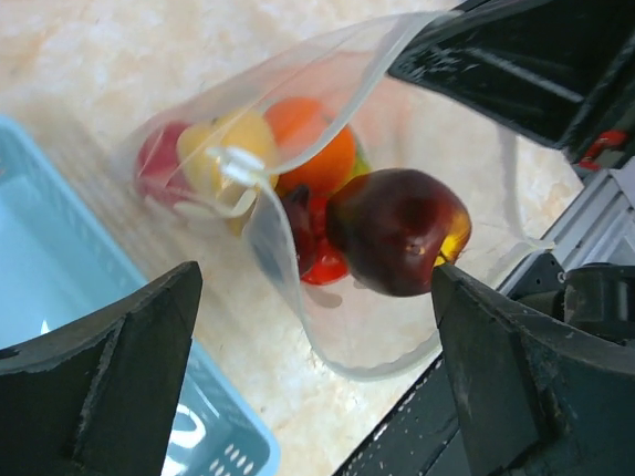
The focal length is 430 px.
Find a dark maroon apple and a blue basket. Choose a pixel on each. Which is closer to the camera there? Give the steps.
Dark maroon apple: at (398, 224), depth: about 22.9 cm
Blue basket: at (34, 250), depth: about 32.7 cm
Depths: 22.9 < 32.7
Closer: dark maroon apple
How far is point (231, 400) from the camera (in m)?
0.284
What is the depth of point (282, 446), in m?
0.367
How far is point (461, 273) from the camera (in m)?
0.131
